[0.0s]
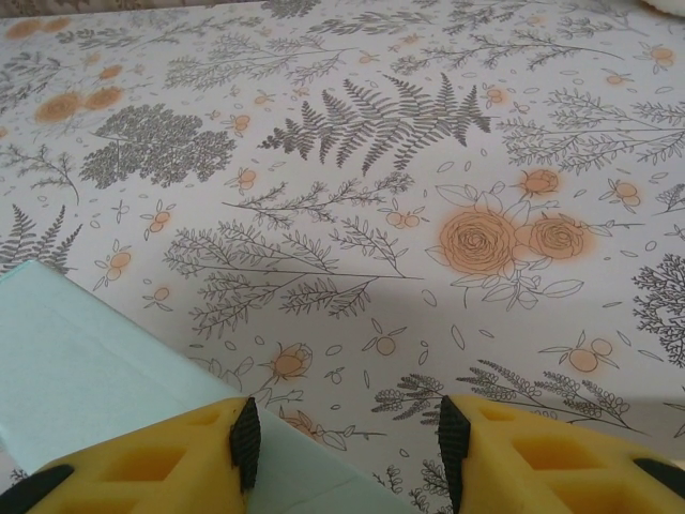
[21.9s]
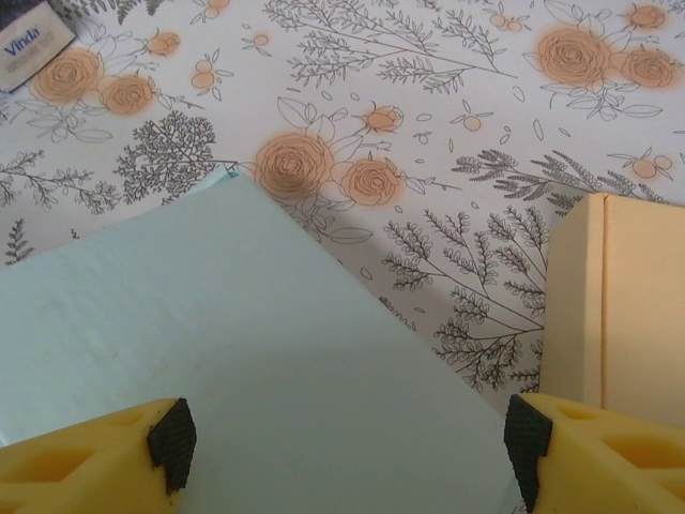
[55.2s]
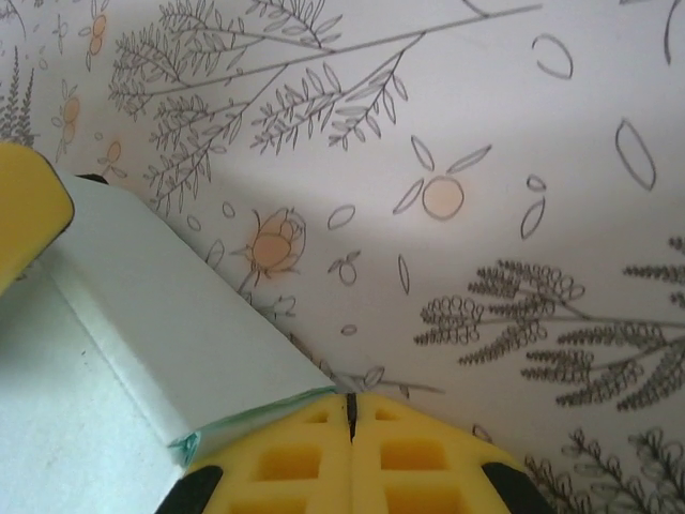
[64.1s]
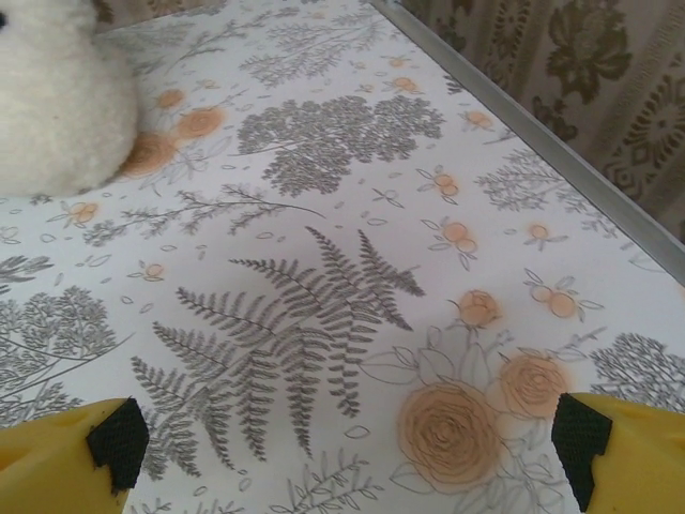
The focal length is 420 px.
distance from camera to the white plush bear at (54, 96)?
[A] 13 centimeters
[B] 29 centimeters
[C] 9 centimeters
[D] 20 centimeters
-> [D]
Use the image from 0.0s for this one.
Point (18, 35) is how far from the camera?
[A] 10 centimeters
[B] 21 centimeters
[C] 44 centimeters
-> [C]
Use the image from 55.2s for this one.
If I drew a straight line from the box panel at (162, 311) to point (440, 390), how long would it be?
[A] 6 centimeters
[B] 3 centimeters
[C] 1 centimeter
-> [A]
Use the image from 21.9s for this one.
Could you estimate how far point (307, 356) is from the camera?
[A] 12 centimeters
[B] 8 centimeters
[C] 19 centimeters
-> [A]
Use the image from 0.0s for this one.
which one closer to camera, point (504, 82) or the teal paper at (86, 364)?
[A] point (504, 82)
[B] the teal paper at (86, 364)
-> [B]
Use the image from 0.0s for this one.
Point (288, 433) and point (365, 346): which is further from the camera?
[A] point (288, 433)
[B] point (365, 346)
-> [B]
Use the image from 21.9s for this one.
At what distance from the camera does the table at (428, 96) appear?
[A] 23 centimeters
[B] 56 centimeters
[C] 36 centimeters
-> [A]
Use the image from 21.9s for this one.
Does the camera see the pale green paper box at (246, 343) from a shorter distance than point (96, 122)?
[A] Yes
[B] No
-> [A]
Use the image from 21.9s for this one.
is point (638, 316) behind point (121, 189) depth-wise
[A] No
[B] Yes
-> [A]
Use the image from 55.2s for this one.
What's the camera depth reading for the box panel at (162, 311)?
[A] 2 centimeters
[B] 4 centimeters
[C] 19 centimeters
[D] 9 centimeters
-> [D]
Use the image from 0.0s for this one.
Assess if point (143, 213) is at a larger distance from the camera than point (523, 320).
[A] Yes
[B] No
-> [A]
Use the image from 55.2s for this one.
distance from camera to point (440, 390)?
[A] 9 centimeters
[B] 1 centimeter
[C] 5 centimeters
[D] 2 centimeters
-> [A]
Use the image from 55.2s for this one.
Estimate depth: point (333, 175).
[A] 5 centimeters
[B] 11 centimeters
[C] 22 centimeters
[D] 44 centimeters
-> [B]
